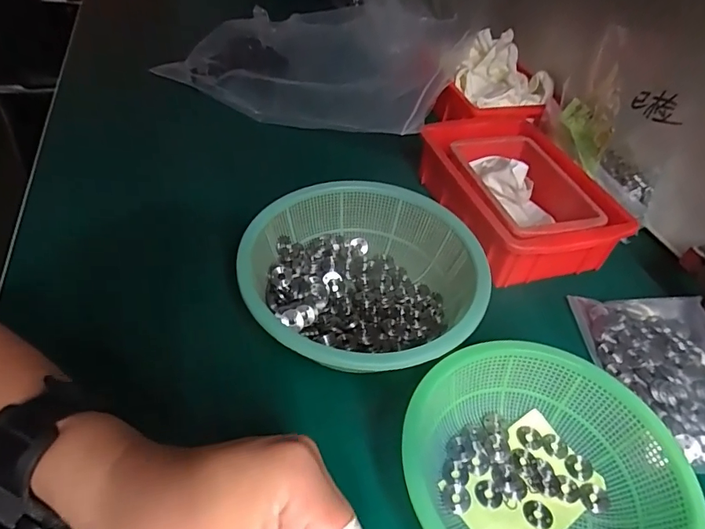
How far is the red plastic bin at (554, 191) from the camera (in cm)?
48.7
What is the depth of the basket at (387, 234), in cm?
38.0
